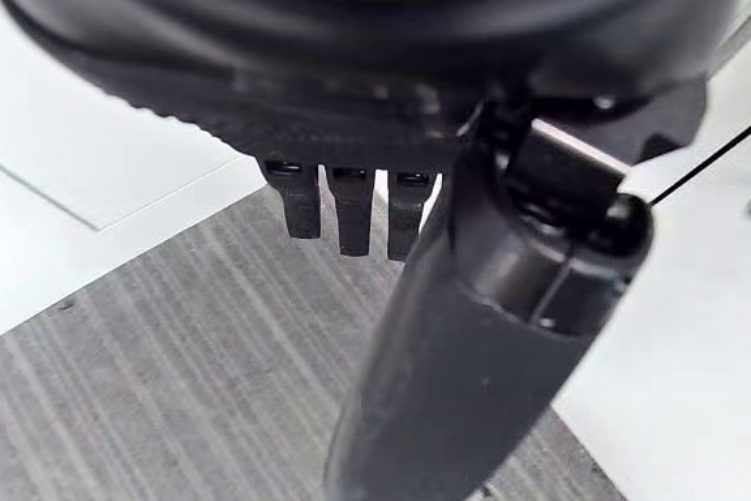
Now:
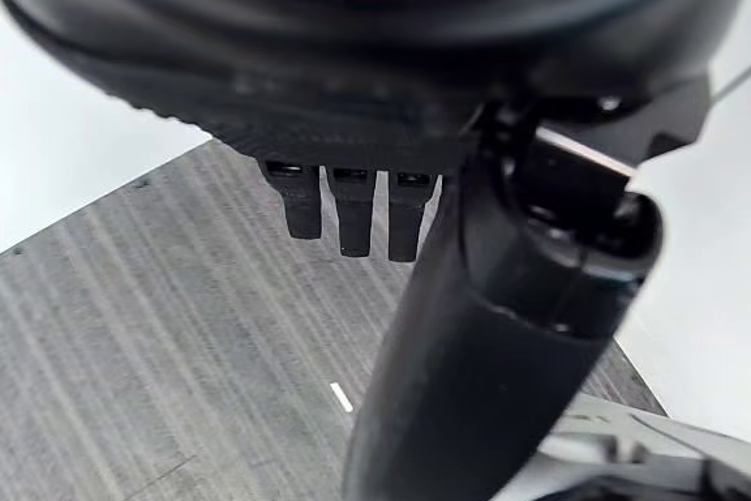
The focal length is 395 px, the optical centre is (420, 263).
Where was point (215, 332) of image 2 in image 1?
[139, 464]
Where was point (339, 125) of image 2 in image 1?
on the gripper
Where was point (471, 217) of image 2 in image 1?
on the gripper
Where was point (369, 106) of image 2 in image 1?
on the gripper
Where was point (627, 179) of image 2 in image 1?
on the gripper
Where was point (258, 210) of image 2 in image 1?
[189, 323]
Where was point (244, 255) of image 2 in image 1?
[172, 373]
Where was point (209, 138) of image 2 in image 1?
[137, 253]
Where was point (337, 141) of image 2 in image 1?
on the gripper
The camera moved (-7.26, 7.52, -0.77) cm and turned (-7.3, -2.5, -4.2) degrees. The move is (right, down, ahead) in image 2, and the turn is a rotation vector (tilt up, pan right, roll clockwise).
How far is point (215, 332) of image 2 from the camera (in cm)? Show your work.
Match in image 1: (139, 464)
Lens distortion: small
With the camera's turn undone = (139, 464) rotated by (7.3, 2.5, 4.2) degrees = (166, 381)
Disparity in x = 166 - 215 = -49 px
Pixels from centre = 166 - 420 = -254 px
Depth = (focal length × move right - pixels from centre × move ahead) / disparity = (395 × (-7.26) - (-254) × (-0.77)) / (-49) = (-2867.7 - 195.58) / (-49) = -3063.28 / (-49) = 62.5 cm
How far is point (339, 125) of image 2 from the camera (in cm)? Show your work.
Match in image 1: it moves with the camera, so can't triangulate
Estimated depth ≈ 5.6 cm
